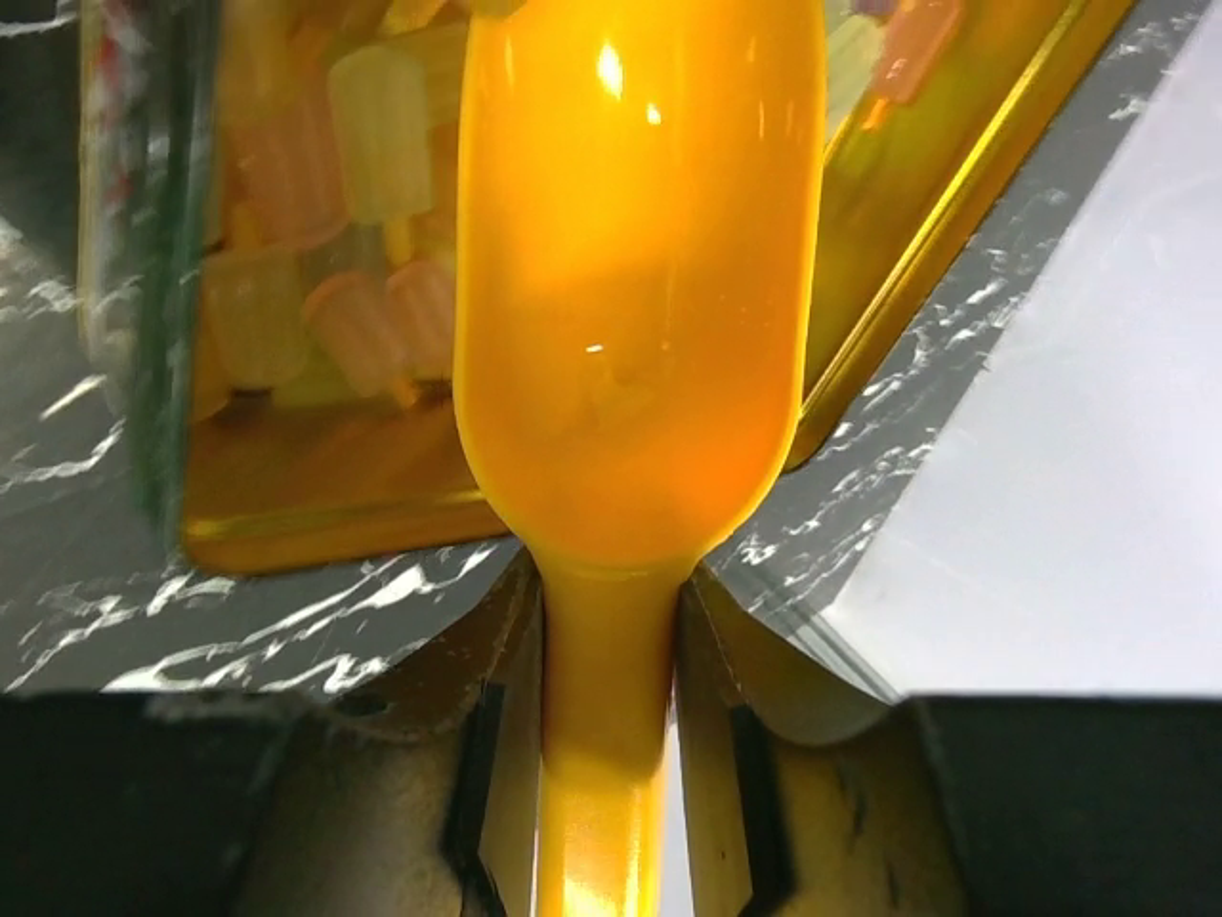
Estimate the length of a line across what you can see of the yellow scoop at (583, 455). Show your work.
Real size ≈ 4.6 cm
Edges: (467, 452), (782, 461)
Size in the image = √((782 - 467)² + (461 - 452)²) = 315 px
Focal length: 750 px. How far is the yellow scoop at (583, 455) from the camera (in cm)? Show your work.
Depth = focal length × real size / size in the image = 750 × 4.6 / 315 = 11.0 cm
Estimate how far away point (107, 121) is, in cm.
11.2
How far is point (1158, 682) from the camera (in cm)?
52.7
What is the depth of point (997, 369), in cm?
53.3
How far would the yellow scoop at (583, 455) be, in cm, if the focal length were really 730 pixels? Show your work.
Depth = focal length × real size / size in the image = 730 × 4.6 / 315 = 10.7 cm
